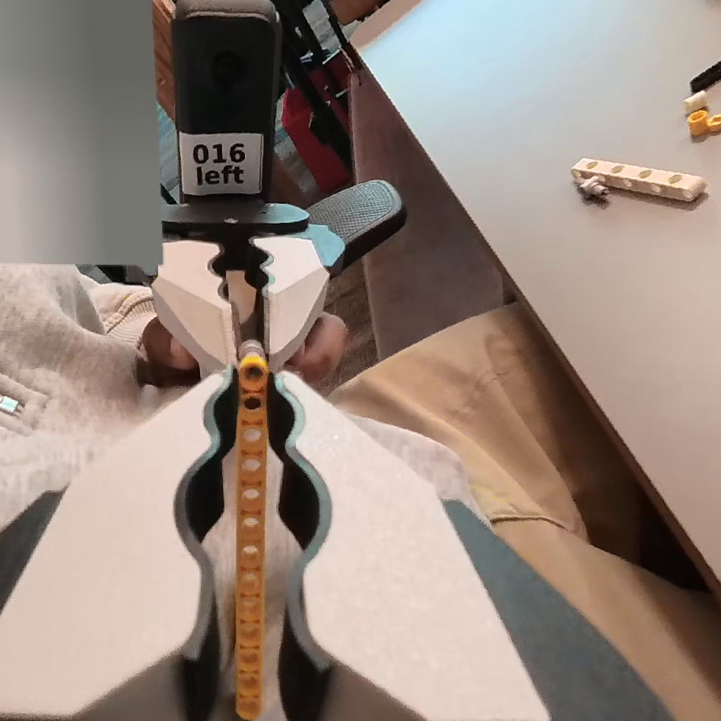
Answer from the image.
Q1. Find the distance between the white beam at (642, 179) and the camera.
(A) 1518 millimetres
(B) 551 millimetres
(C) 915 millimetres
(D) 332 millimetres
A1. (D)

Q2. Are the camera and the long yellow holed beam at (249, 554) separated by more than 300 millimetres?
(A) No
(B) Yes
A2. (A)

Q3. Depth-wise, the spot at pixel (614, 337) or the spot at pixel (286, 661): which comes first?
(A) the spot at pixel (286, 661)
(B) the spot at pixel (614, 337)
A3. (A)

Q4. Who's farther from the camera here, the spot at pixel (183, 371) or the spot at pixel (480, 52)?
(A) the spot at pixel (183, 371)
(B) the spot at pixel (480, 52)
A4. (B)

